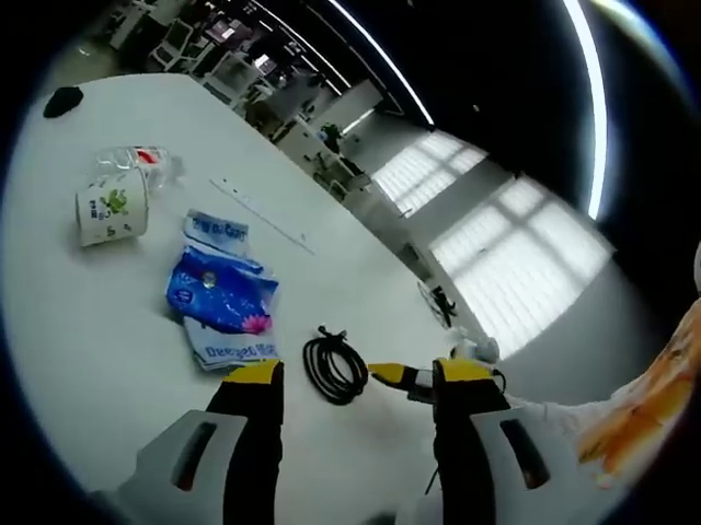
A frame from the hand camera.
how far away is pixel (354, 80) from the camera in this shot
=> It's roughly 187.9 inches from the lens.
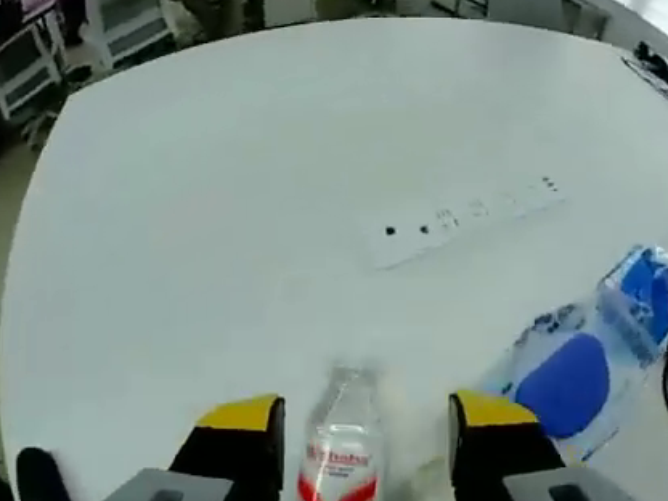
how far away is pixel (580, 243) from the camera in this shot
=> It's roughly 12.3 inches from the lens.
